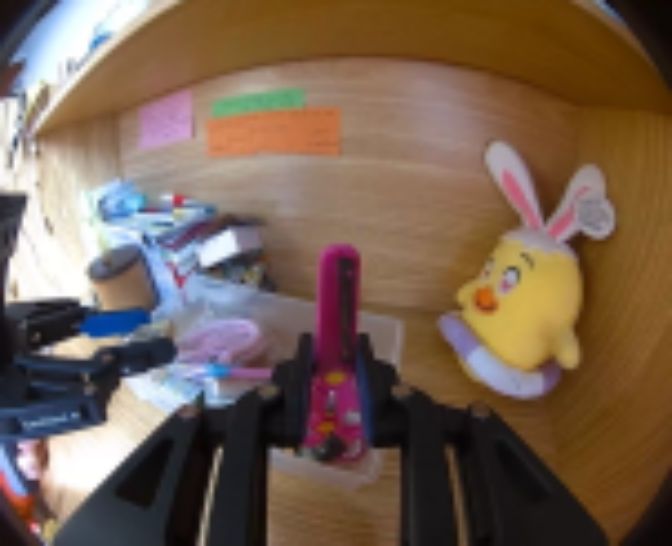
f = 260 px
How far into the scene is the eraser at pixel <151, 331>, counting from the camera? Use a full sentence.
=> Along the camera's viewing axis, the eraser at pixel <151, 331> is 14.4 centimetres out.
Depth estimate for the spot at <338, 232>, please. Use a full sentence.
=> From the lens, the spot at <338, 232> is about 35.5 centimetres away.
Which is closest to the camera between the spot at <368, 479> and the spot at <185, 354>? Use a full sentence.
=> From the camera's viewpoint, the closer of the spot at <368, 479> and the spot at <185, 354> is the spot at <368, 479>.
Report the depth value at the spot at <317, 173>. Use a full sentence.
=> The camera's distance to the spot at <317, 173> comes out to 32.0 centimetres.
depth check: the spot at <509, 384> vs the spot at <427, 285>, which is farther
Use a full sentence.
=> Comparing the spot at <509, 384> with the spot at <427, 285>, the object at greater depth is the spot at <427, 285>.
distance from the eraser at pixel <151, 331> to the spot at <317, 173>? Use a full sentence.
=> The estimated distance from the spot at <317, 173> to the eraser at pixel <151, 331> is 26.9 centimetres.
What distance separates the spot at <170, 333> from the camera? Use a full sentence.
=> The z-distance from the camera to the spot at <170, 333> is 14.5 centimetres.
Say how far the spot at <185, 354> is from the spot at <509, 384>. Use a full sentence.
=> The actual distance between the spot at <185, 354> and the spot at <509, 384> is close to 31.3 centimetres.
